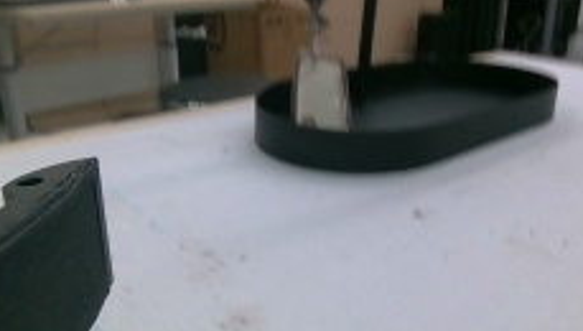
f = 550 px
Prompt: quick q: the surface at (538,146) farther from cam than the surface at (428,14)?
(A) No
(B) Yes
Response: (A)

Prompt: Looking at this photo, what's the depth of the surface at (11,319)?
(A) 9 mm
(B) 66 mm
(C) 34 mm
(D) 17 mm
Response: (B)

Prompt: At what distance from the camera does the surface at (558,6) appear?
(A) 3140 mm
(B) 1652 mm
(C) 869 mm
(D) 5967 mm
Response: (A)

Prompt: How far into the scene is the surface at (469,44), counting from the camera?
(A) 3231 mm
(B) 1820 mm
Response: (B)

